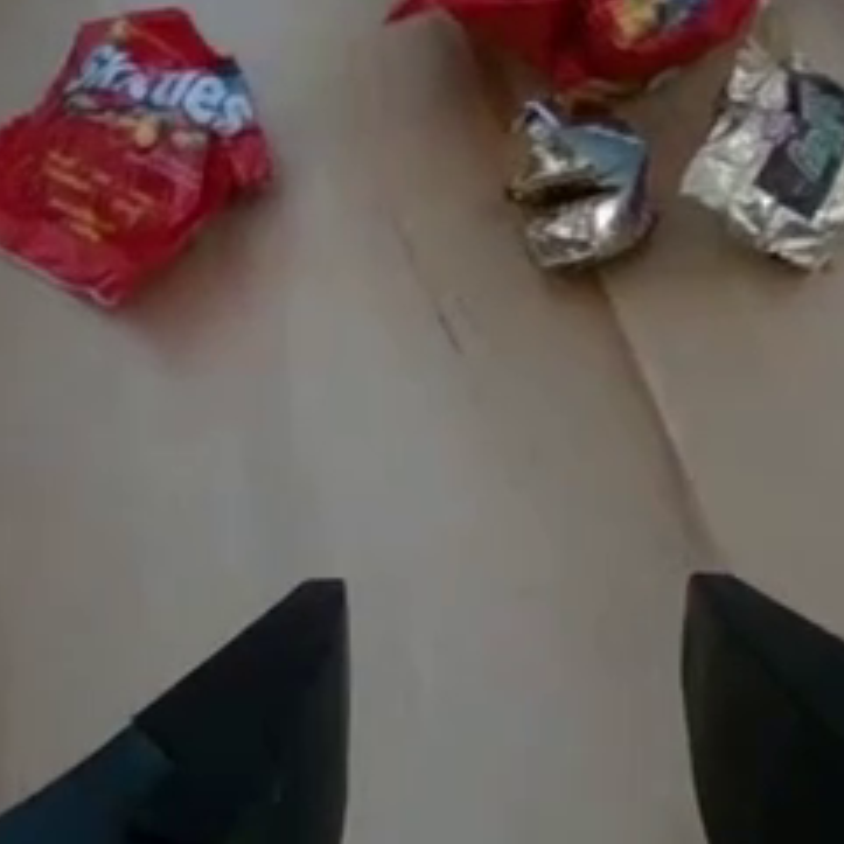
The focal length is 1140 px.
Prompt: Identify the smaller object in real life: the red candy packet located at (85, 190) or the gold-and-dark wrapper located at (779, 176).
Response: the gold-and-dark wrapper

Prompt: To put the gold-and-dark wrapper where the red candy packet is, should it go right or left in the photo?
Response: left

